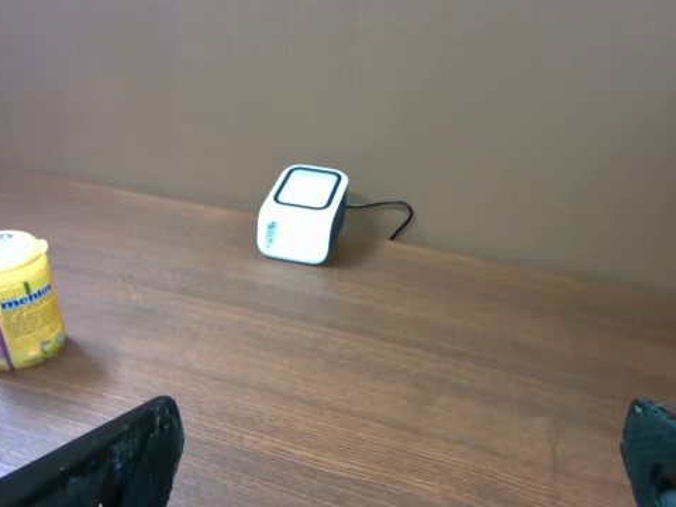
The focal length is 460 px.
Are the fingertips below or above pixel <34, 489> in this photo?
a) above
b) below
a) above
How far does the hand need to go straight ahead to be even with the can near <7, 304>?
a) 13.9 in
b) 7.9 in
b) 7.9 in
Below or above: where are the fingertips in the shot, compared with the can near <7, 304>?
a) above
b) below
b) below
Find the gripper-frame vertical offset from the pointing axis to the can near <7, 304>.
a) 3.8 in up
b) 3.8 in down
b) 3.8 in down
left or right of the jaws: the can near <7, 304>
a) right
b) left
b) left
